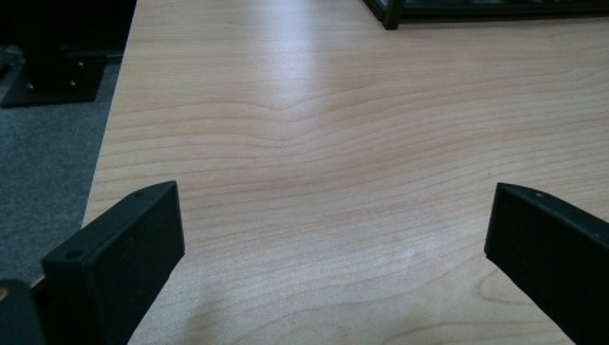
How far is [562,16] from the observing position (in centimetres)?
28.8

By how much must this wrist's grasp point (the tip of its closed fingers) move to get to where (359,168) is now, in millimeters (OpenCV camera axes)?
(17, -8, 39)

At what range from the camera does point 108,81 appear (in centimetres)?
114.6

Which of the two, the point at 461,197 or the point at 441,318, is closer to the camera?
the point at 441,318

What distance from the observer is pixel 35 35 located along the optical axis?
38.83 inches

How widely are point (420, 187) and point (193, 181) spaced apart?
10.5 cm

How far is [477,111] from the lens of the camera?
187 millimetres

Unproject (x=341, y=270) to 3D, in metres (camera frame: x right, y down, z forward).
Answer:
(0.014, 0.038, 0.118)

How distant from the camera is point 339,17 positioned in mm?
255

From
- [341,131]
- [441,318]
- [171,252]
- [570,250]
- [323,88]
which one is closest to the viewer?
[570,250]

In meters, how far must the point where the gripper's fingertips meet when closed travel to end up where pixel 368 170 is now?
0.04

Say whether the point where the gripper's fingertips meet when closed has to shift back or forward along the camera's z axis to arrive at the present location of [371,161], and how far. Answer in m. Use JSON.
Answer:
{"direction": "forward", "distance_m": 0.043}

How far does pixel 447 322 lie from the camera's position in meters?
0.11

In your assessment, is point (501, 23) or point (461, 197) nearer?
point (461, 197)

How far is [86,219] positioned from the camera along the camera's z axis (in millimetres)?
120

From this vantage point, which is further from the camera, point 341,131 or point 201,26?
point 201,26

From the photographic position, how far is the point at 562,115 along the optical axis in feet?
0.62

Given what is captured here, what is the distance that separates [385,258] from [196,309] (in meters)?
0.07

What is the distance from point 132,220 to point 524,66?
268mm

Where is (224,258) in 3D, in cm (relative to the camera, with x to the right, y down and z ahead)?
(-3.0, 3.3, 11.9)

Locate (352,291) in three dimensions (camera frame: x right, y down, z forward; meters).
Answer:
(0.018, 0.044, 0.114)

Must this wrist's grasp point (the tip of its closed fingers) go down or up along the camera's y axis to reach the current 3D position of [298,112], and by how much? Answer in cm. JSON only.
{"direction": "up", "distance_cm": 4.0}

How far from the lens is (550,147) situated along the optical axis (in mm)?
170

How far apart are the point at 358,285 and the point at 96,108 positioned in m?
1.21

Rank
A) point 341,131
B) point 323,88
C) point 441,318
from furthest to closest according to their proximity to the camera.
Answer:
point 323,88, point 341,131, point 441,318

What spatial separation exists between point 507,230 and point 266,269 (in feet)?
0.26

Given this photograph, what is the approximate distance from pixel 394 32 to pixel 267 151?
162 mm
